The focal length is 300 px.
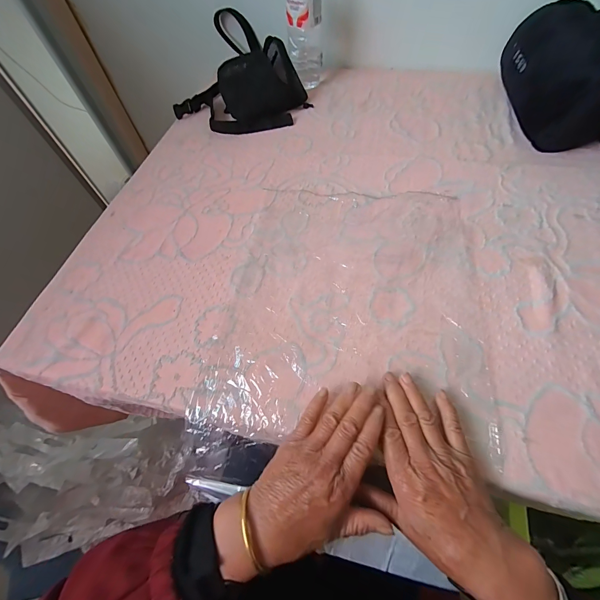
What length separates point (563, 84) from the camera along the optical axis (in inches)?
16.84

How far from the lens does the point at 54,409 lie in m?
0.444

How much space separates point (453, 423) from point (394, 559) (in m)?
0.151

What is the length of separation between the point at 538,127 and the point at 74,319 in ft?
2.404

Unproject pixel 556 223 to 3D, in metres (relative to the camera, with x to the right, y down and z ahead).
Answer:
(0.358, -0.107, 0.416)

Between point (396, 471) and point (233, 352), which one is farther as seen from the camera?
point (233, 352)

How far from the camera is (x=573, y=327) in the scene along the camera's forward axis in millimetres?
337

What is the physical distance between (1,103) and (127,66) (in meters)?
0.326

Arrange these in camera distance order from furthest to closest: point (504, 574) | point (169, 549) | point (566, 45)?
point (566, 45), point (169, 549), point (504, 574)

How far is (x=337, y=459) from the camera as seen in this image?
26.4cm

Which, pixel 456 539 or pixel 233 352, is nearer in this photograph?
pixel 456 539

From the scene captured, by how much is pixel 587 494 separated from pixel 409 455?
0.506 ft

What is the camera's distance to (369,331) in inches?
13.92

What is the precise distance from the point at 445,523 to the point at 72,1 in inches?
47.21

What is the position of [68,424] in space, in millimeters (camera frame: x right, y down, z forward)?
(-366, 196, 471)

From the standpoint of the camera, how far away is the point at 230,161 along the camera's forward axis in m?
0.533

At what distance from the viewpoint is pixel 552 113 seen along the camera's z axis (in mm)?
443

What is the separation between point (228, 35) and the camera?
2.149 feet

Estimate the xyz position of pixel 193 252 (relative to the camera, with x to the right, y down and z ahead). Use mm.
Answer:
(-157, -71, 434)

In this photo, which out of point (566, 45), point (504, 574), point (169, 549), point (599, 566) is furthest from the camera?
point (599, 566)

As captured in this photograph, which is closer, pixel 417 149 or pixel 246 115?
pixel 417 149

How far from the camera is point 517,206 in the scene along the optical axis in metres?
0.438

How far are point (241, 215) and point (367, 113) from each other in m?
0.351
